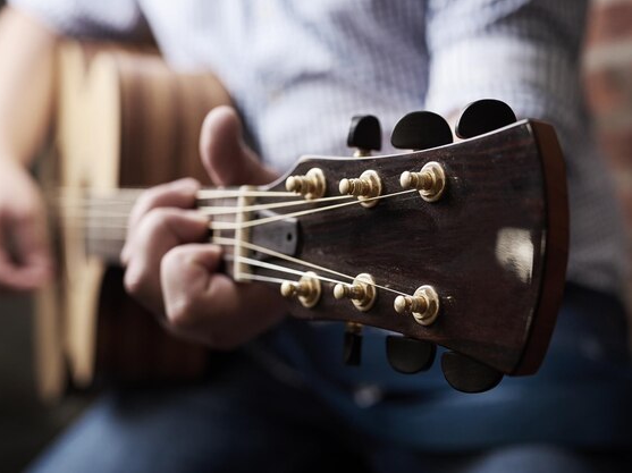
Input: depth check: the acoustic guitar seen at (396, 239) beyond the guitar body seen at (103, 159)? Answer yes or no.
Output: No.
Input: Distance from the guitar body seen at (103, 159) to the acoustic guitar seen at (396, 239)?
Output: About 60.6 centimetres.
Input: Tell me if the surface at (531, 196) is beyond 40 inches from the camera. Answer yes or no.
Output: No.
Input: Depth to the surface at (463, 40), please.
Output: About 96.8 centimetres.
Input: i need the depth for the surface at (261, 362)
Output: About 130.8 centimetres.
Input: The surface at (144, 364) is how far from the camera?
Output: About 130.0 centimetres.
